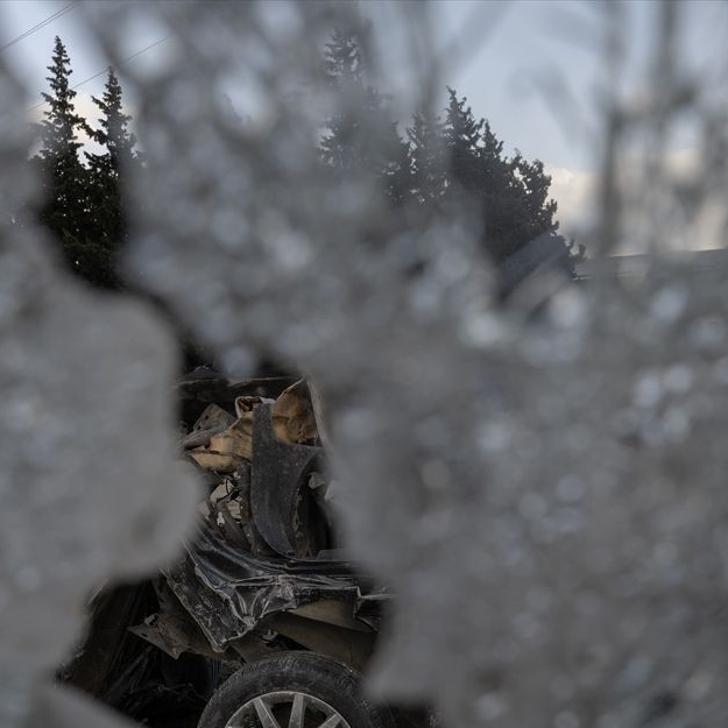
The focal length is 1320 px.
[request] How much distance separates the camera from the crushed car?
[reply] Around 426 cm
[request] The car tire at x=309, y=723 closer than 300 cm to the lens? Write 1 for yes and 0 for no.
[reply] 0
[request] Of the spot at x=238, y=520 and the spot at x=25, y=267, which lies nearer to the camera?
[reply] The spot at x=25, y=267
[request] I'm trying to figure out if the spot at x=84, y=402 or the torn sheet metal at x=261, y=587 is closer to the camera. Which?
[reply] The spot at x=84, y=402
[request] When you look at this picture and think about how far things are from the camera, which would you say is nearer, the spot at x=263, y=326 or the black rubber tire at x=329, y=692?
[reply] The spot at x=263, y=326
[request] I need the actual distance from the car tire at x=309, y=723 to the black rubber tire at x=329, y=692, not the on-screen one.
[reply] Around 14 cm
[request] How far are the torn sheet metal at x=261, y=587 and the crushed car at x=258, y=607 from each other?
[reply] Around 6 cm
